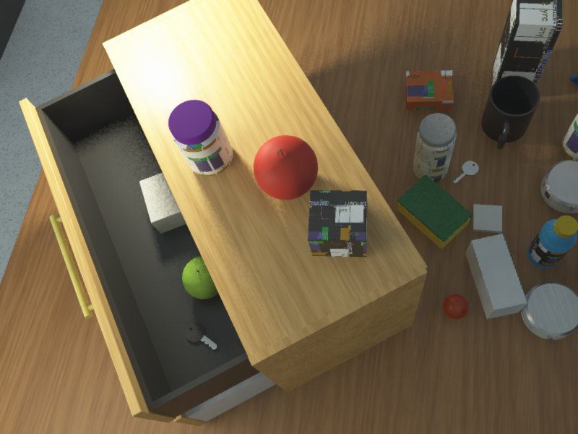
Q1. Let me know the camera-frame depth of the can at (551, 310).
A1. Estimated at 89 centimetres.

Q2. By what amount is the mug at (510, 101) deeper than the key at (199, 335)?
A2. Looks like 23 centimetres.

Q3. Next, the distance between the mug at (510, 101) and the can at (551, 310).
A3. Straight line: 39 centimetres.

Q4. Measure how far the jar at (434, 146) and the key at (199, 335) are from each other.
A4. 46 centimetres

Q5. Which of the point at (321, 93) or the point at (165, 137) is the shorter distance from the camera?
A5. The point at (165, 137) is closer to the camera.

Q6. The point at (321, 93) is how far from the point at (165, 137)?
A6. Around 43 centimetres, point to point.

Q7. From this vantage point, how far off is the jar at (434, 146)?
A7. 92 centimetres from the camera.

